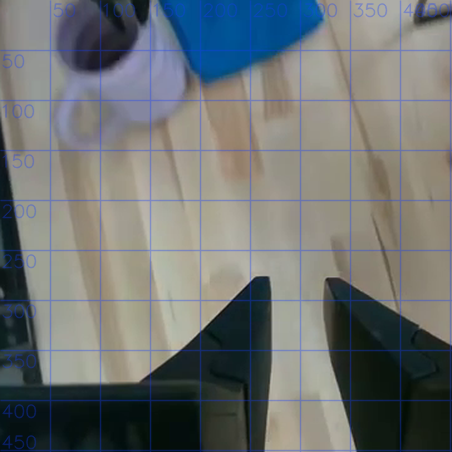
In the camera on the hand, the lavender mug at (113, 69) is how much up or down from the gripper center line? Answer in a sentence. Measured in the wrist cam image, the lavender mug at (113, 69)'s vertical distance from the end effector's aim line is 0.058 meters up.
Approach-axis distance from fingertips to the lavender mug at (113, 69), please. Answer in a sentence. Projected onto the approach axis, the distance from the fingertips to the lavender mug at (113, 69) comes to 0.249 meters.
